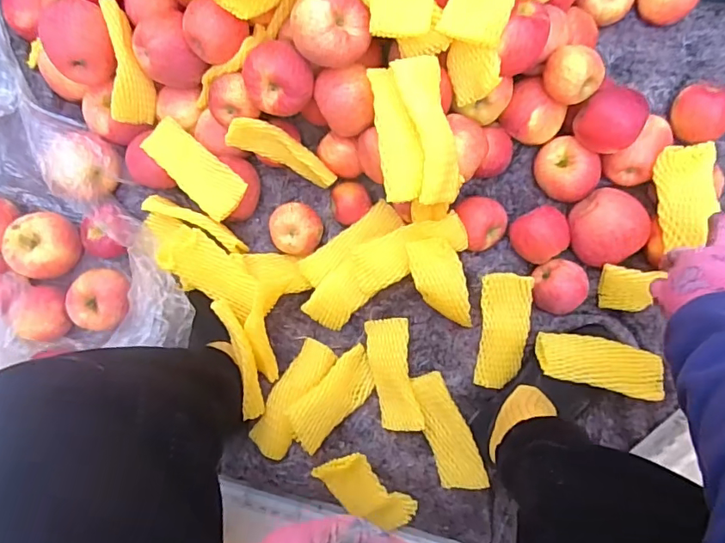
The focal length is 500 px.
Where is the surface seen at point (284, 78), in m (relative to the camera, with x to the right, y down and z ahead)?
(-0.088, -0.216, 0.559)

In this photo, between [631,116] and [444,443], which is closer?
[631,116]

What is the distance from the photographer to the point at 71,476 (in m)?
0.345

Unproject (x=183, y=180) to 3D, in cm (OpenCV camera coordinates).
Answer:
(-23.2, -11.8, 64.4)

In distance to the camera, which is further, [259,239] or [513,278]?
[259,239]

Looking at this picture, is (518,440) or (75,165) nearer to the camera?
(518,440)

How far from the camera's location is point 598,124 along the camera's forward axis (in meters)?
0.579

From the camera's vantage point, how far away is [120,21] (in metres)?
0.620

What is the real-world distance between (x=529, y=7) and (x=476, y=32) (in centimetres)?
7.2

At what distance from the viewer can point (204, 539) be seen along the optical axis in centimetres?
39.3

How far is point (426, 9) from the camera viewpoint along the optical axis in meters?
0.501

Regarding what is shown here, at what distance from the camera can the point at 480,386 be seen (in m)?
0.655

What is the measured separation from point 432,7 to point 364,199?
0.248 metres

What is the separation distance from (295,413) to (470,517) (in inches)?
11.47

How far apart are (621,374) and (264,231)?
495mm

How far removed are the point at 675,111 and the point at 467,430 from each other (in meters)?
0.481

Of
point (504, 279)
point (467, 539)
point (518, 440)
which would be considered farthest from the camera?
point (467, 539)

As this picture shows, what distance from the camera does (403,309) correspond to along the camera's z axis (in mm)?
682

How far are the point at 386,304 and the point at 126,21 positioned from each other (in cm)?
49.9

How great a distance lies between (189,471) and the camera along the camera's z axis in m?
0.388

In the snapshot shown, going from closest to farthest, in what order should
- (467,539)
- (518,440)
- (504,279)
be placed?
(518,440), (504,279), (467,539)

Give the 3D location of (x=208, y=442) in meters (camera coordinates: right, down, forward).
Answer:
(-0.133, 0.147, 0.428)

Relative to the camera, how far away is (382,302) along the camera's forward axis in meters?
0.679
